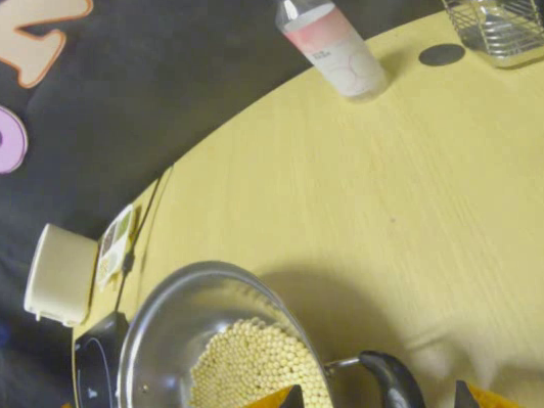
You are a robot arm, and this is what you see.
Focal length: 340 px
The nearer to the camera, of the spot at pixel 257,74 and the spot at pixel 371,31, is the spot at pixel 371,31.
The pot at 165,345 is at a depth of 30.1 cm.
The spot at pixel 468,345 appears at a camera distance of 15.9 cm.
The distance between the lens and the spot at pixel 146,259 is 53.1 cm.
Seen from the camera, the spot at pixel 127,292 lies at a depth of 54.3 cm.
The spot at pixel 264,105 has a depth from the camera of 50.5 cm.
